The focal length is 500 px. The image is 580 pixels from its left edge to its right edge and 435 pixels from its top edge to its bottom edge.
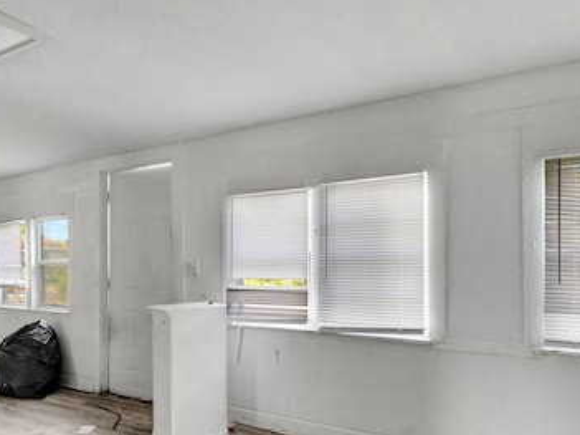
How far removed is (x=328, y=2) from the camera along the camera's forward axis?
2350mm

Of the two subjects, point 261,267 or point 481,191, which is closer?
point 481,191

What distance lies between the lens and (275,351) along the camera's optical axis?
4.00m

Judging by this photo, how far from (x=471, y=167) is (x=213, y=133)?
223 centimetres

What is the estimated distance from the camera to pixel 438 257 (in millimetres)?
3340

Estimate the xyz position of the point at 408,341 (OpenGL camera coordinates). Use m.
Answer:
(0.81, -0.86, -3.39)

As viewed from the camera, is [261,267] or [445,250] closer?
[445,250]

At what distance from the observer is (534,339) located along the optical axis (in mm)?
3004

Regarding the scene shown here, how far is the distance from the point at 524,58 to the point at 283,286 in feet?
7.45

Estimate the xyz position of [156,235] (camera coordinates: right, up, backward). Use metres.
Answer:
(-1.35, -0.19, -4.97)

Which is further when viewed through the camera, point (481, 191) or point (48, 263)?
point (48, 263)

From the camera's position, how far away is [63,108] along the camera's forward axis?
3.71m

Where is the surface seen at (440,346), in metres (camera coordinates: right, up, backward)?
(0.99, -0.86, -3.28)

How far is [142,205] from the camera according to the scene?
509cm

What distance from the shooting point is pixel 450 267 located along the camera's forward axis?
3304mm

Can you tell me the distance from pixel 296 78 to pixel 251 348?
2.20 metres

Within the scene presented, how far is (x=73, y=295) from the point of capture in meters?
5.51

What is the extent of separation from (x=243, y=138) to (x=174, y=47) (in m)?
1.61

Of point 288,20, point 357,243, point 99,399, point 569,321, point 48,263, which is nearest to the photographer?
point 288,20

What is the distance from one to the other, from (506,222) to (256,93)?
1826mm

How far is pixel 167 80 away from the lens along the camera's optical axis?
3.22m

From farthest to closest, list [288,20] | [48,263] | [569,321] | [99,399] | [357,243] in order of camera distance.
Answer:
[48,263] > [99,399] > [357,243] > [569,321] > [288,20]

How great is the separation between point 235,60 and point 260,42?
0.27 meters
